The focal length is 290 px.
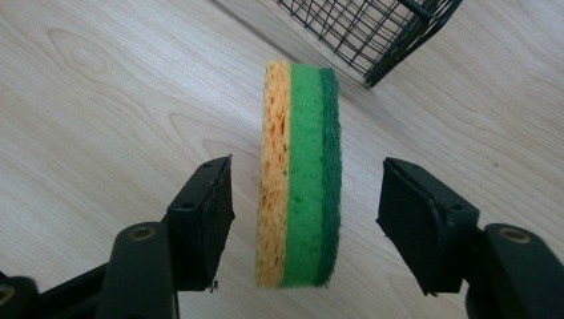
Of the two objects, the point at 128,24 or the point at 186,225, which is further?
the point at 128,24

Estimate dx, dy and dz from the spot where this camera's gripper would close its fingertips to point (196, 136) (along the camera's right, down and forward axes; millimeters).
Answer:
(-65, -22, 77)

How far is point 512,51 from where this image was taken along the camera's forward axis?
0.210 m

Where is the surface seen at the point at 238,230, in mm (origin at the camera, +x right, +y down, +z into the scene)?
(-27, 46, 185)

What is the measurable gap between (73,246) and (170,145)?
3.38 inches

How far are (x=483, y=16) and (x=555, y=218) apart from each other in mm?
152

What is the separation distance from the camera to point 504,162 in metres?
0.200

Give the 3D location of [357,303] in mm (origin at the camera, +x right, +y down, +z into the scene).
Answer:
(48, 93, 184)

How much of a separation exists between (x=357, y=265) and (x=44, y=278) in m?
0.194

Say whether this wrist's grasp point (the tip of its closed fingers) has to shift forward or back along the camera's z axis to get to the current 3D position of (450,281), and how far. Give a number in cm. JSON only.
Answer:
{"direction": "back", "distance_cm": 4.1}

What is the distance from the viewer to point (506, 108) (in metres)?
0.205

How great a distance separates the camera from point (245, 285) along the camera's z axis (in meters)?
0.182

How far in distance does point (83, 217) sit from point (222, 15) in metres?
0.161

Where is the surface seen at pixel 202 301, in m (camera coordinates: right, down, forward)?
(-0.049, 0.088, 0.179)

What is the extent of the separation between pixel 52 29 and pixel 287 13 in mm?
158

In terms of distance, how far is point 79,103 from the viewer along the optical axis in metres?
0.187

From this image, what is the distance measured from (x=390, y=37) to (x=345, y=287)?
174 millimetres

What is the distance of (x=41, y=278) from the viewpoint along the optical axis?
17.5cm

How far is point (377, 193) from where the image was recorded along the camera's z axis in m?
0.193

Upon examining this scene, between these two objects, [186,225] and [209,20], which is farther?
[209,20]

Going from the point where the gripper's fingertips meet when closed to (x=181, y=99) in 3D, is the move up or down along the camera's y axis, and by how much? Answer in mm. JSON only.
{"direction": "up", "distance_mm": 47}

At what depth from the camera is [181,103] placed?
19.1 centimetres

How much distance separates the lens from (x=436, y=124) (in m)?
0.200

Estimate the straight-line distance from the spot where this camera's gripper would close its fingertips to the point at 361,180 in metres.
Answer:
0.092

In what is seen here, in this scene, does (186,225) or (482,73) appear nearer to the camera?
(186,225)
